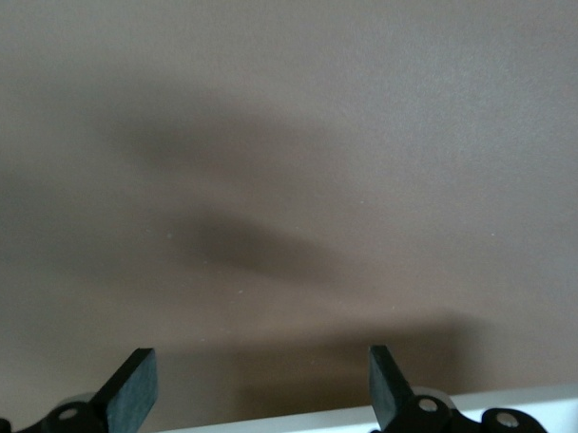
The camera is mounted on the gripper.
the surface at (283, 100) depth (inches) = 8.9
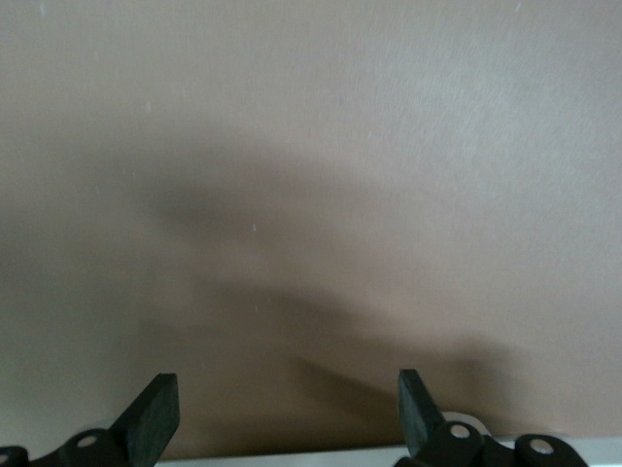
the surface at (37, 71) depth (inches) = 7.2
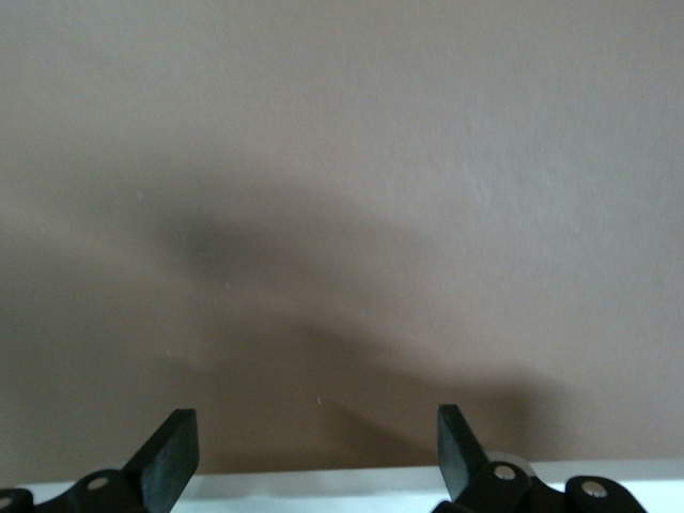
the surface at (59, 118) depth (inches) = 8.2
